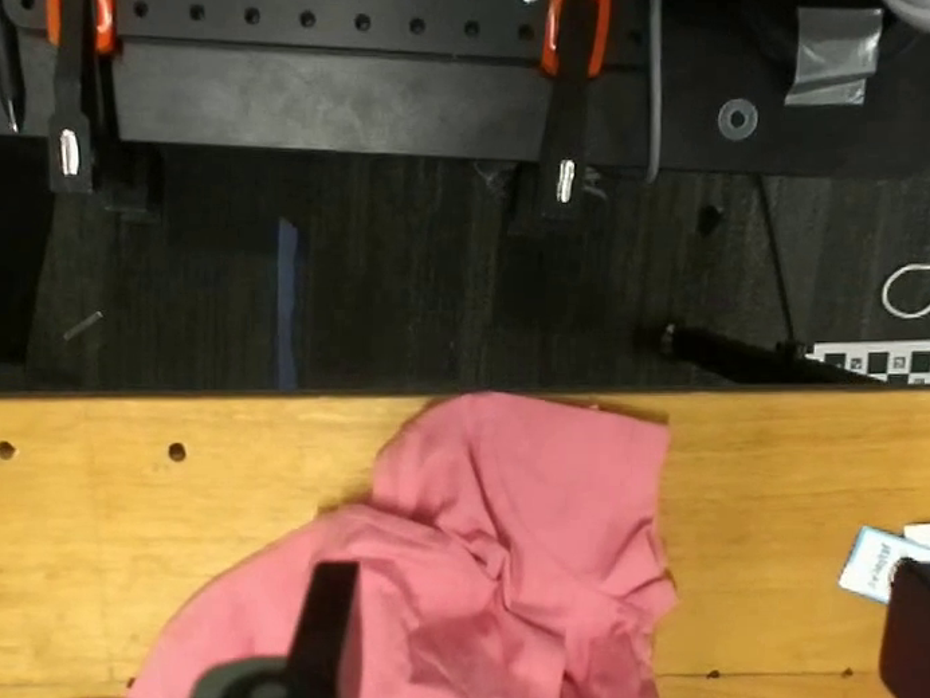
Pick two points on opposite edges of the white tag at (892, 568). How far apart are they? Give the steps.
Actual size ≈ 3.4 cm
Endpoints: (880, 602), (904, 538)
Apparent size = √((904 - 880)² + (602 - 538)²) = 68 px
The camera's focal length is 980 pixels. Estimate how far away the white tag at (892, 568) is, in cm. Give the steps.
Depth = focal length × actual size / apparent size = 980 × 3.4 / 68 = 49.0 cm
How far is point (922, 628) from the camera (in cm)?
14.8
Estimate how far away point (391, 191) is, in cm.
133.8
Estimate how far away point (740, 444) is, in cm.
46.7
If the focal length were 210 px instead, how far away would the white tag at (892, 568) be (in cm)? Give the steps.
Depth = focal length × actual size / apparent size = 210 × 3.4 / 68 = 10.5 cm
